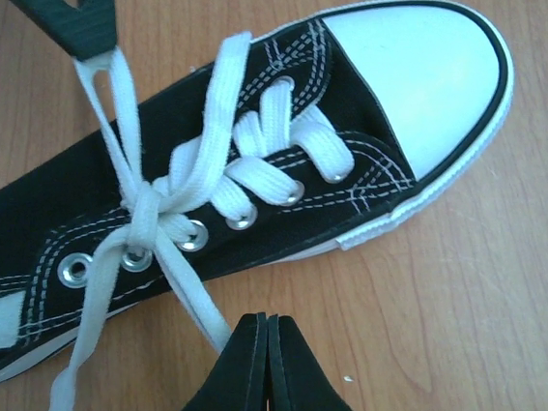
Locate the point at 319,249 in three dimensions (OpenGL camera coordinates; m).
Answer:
(0.017, -0.016, -0.139)

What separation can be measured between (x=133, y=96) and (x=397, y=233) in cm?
11.3

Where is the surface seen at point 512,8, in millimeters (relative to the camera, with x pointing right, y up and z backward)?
(108, 89, -171)

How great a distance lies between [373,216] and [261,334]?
63mm

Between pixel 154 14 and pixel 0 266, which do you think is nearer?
pixel 0 266

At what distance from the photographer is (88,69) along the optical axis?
0.422ft

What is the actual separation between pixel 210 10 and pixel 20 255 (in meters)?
0.140

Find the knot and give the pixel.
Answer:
(144, 211)

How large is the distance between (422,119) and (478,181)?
5.5 cm

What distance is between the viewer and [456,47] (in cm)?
12.4

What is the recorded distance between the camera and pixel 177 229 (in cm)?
11.0

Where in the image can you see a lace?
[202,308]

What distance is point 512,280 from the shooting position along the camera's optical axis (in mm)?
146

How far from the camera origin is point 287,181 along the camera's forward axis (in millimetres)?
114

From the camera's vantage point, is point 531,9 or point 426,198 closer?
point 426,198

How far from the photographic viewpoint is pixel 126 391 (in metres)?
0.151

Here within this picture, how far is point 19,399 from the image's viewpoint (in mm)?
154

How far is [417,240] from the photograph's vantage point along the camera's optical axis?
0.153 meters

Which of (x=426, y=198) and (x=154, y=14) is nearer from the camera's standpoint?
(x=426, y=198)
